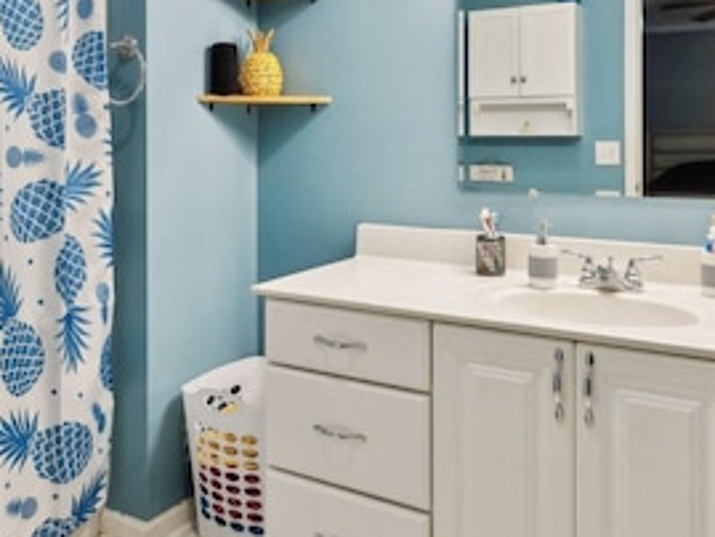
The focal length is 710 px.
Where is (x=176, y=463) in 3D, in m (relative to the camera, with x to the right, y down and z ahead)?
(-0.57, 0.59, 2.32)

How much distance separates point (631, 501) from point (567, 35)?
46.6 inches

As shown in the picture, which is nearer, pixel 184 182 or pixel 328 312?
pixel 328 312

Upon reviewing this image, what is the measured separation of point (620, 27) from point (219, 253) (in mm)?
1396

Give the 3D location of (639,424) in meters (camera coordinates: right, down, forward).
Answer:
(0.52, 0.27, 1.39)

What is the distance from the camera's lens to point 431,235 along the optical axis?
2.14 metres

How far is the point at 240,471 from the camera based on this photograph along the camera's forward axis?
7.09 ft

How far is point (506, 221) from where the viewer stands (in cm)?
206

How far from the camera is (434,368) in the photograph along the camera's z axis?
158 centimetres

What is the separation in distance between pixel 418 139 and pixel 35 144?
110cm

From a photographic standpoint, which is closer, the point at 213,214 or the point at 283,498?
the point at 283,498

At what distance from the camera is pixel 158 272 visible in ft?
6.97

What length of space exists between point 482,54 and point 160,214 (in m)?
1.06

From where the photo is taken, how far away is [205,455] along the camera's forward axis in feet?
7.25

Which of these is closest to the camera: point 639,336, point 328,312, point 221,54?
point 639,336

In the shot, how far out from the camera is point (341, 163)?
2.29m

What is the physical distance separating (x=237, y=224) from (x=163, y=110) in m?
0.50

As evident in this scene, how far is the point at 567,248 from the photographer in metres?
1.95

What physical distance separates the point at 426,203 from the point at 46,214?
3.58ft

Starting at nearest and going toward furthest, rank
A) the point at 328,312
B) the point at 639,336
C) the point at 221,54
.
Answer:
the point at 639,336, the point at 328,312, the point at 221,54

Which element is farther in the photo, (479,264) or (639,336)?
(479,264)

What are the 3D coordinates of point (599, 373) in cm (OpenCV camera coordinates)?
(46, 19, 141)

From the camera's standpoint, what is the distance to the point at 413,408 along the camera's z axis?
1.62m
